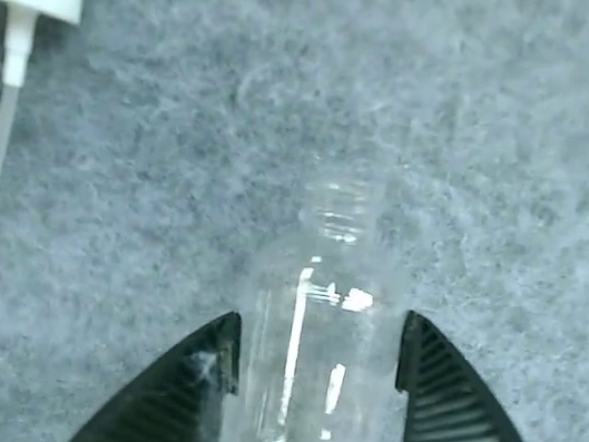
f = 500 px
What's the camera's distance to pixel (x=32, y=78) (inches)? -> 5in
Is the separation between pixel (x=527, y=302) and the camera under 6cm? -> no
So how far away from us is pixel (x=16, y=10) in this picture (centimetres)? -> 11cm
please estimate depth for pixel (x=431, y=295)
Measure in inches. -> 6in
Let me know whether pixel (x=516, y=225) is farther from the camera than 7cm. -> yes
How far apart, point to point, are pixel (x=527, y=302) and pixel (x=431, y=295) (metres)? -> 0.03m
